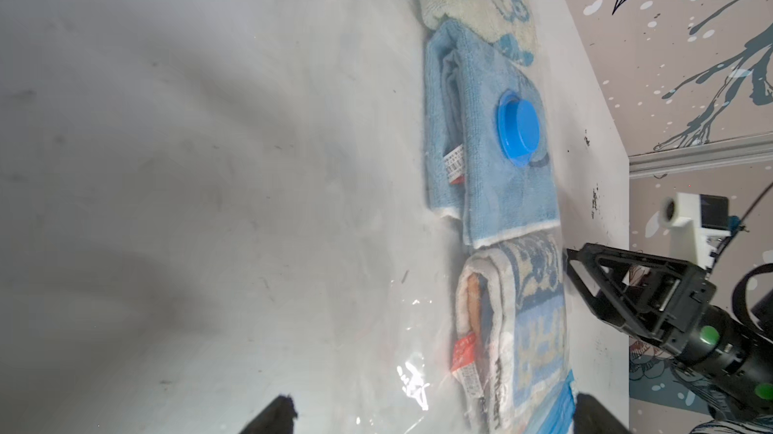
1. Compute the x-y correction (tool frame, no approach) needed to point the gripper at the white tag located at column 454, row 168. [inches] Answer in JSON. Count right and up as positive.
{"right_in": 0.6, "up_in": 0.8}
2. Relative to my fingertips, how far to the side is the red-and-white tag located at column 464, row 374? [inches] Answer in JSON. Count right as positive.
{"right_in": 0.9}
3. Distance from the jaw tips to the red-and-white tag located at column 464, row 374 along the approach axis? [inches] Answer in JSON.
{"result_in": 3.7}
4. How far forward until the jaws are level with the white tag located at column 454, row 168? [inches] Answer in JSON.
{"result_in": 5.8}
